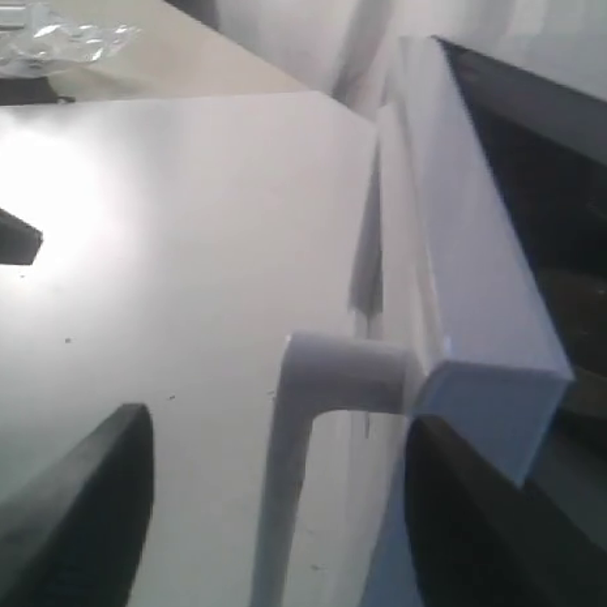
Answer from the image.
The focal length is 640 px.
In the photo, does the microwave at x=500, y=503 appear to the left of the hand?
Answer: nope
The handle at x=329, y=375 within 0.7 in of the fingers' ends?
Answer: nope
